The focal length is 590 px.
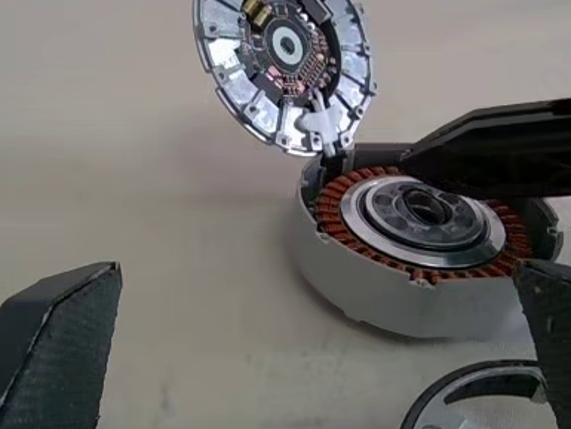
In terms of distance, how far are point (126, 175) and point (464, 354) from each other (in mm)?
158

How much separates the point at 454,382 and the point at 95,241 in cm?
13.8

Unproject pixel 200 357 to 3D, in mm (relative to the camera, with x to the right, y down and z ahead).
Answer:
(-26, 44, 177)

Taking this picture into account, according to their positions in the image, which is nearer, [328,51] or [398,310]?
[398,310]

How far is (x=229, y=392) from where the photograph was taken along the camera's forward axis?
16.7 centimetres

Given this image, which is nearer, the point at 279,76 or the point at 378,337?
the point at 378,337

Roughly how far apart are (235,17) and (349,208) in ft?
0.27

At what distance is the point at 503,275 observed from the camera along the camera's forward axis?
0.19 m

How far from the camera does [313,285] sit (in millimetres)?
201

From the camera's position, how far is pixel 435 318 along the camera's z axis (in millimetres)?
182

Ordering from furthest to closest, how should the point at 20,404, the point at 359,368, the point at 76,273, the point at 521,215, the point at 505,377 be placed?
1. the point at 521,215
2. the point at 359,368
3. the point at 505,377
4. the point at 76,273
5. the point at 20,404

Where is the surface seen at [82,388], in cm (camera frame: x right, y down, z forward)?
(-2.9, 2.5, 8.1)

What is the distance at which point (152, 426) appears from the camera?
155 mm

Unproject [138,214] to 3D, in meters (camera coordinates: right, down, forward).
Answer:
(-0.060, 0.000, 0.235)

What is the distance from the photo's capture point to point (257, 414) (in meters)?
0.16

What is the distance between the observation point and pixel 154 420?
6.16 inches

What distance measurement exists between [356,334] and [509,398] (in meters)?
0.05

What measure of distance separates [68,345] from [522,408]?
5.78 inches

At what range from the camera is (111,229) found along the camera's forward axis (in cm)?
22.5

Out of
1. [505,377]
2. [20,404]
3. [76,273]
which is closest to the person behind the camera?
[20,404]

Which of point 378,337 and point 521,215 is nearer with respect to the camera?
point 378,337

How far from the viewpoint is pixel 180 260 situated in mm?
215

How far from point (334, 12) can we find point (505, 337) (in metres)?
0.15
